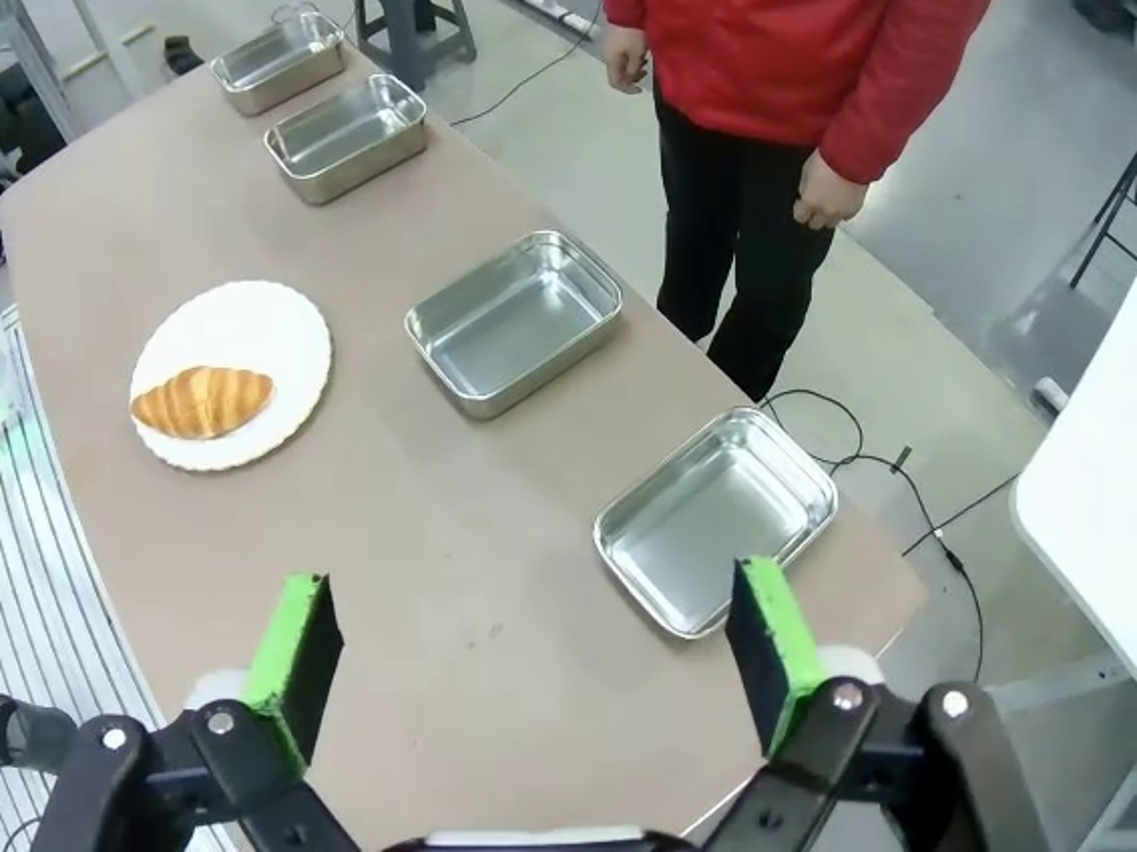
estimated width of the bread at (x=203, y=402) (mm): 70
